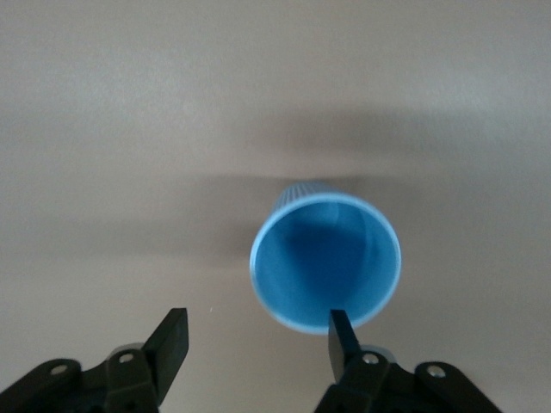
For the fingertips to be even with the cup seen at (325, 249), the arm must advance 11.7cm.
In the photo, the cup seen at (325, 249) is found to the right of the gripper.
